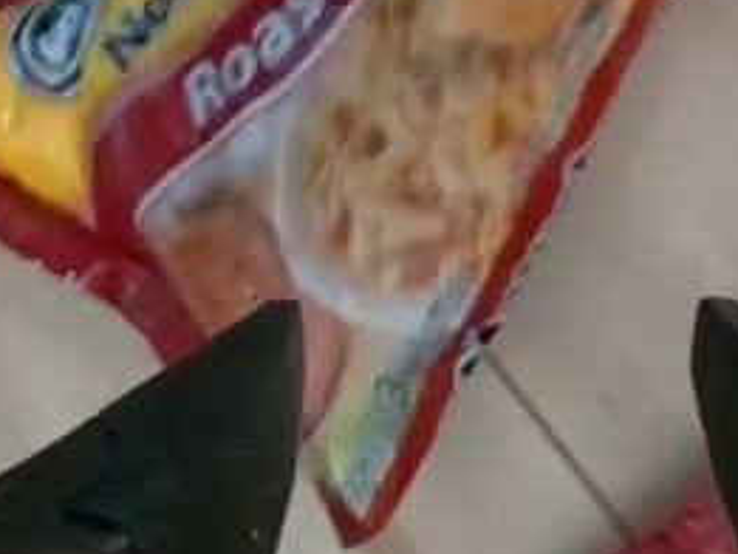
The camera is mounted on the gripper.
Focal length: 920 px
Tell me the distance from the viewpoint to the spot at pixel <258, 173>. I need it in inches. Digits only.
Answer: 5.7
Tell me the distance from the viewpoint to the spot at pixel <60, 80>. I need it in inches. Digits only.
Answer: 6.1
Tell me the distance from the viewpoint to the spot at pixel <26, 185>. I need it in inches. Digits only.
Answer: 6.5
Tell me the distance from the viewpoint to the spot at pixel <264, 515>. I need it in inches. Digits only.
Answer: 3.6
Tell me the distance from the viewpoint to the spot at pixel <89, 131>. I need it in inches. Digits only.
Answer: 6.1
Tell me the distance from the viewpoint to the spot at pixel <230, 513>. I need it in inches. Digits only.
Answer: 3.2
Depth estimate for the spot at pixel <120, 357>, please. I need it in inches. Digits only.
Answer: 7.6
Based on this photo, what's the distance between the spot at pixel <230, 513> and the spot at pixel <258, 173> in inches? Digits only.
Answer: 2.8
